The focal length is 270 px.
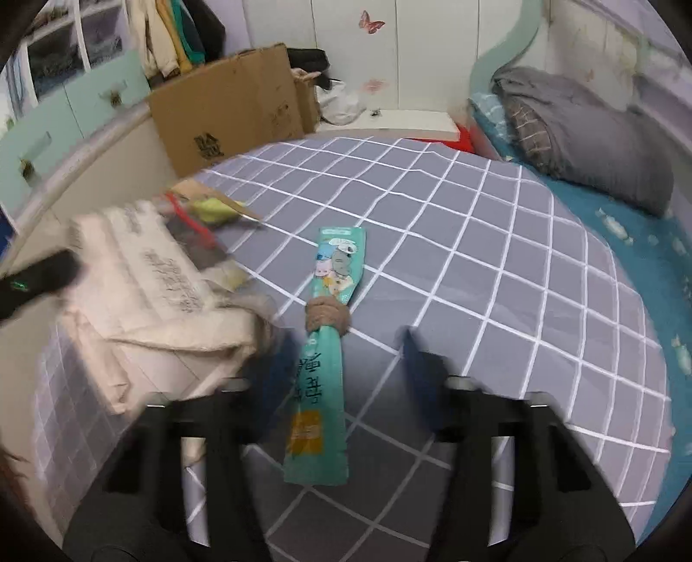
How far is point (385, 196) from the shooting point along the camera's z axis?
0.205m

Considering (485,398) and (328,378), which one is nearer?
(485,398)

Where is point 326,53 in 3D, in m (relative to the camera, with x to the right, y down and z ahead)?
(-0.104, -1.082, 1.031)

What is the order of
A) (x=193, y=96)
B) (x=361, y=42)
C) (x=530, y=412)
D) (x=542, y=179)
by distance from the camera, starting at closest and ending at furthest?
(x=530, y=412) < (x=193, y=96) < (x=542, y=179) < (x=361, y=42)

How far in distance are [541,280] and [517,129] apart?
2.927 feet

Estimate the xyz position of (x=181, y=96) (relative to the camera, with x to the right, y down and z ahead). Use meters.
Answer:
(-0.534, -0.553, 0.605)

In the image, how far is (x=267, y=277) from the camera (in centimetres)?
16.5

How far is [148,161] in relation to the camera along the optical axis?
2.392 ft

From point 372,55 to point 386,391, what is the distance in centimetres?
143.5

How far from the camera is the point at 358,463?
0.093 meters

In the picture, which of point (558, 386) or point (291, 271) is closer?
point (558, 386)

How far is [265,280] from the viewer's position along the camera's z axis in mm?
164

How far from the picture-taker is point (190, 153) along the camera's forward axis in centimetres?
79.2

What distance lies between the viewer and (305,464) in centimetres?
7.8

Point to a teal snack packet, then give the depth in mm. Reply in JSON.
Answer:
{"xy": [328, 328], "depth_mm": 122}

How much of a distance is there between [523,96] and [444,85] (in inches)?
19.50

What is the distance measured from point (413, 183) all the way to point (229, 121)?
75.1 centimetres

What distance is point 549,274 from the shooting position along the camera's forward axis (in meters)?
0.141
